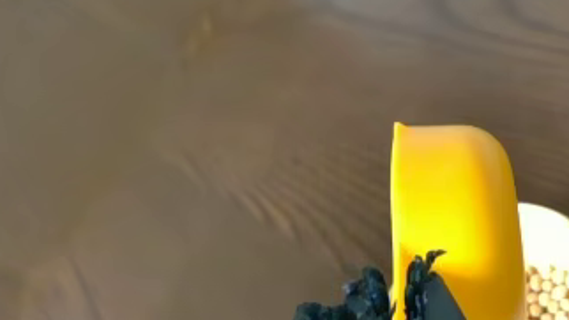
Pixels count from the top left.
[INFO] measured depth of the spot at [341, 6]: 64 cm
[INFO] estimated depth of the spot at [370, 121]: 49 cm
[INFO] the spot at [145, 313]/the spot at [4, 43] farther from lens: the spot at [4, 43]
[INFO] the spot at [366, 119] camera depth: 50 cm
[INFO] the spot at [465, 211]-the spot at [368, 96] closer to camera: the spot at [465, 211]
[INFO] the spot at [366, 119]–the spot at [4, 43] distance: 56 cm
